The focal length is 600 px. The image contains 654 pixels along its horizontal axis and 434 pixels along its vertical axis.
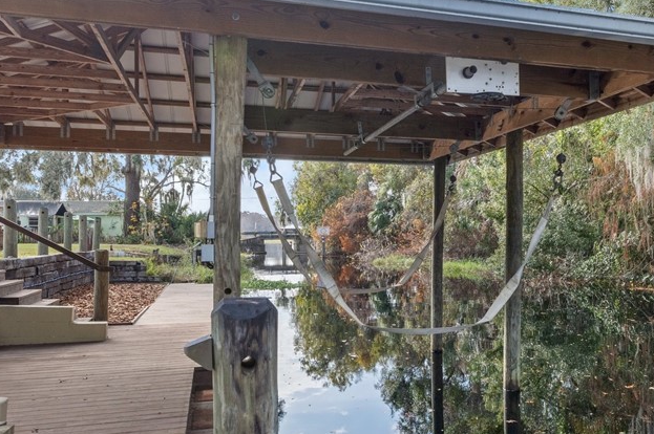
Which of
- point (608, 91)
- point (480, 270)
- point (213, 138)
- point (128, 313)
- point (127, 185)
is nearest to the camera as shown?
point (213, 138)

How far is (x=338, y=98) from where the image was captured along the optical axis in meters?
4.97

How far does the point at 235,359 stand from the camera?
52.3 inches

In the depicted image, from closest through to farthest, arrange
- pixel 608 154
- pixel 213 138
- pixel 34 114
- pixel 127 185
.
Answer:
pixel 213 138 < pixel 34 114 < pixel 608 154 < pixel 127 185

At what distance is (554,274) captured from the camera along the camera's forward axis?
1228 centimetres

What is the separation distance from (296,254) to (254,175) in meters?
0.53

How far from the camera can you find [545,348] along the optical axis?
22.5 ft

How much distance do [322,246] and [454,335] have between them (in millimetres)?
12606

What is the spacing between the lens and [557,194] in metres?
3.85

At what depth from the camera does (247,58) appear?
115 inches

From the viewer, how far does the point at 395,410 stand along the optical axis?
16.4 feet

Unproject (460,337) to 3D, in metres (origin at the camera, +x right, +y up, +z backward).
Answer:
(1.85, -1.66, -8.11)

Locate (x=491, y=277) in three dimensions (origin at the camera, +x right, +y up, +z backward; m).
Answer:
(3.71, -1.36, -13.16)

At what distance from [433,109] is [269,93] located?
2247 millimetres

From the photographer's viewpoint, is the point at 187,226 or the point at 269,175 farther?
the point at 187,226

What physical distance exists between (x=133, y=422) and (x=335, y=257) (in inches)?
674

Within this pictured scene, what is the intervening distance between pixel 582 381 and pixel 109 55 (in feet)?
15.8

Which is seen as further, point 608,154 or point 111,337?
point 608,154

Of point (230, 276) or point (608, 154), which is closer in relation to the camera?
point (230, 276)

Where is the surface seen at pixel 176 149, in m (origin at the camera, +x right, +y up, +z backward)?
(-1.46, 0.66, -6.35)

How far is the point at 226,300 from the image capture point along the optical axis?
1399mm

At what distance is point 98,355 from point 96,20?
3.39 m

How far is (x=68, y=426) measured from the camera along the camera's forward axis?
336 cm
